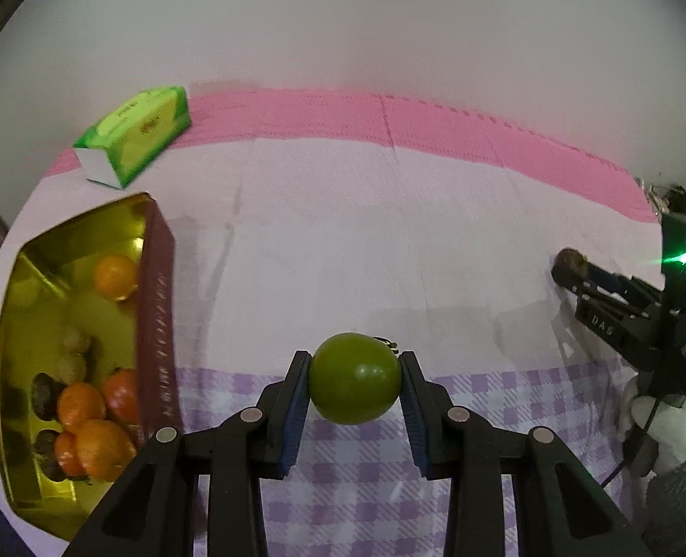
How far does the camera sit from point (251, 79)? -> 13.8 in
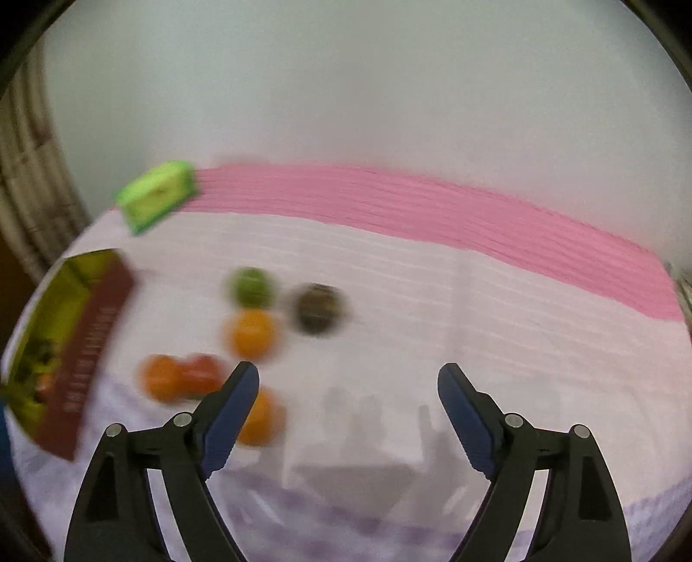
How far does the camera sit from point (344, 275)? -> 9.4 in
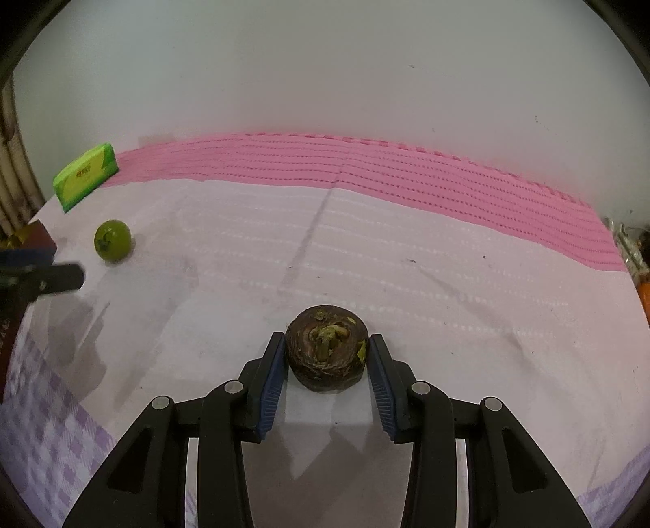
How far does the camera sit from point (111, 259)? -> 6.1 in
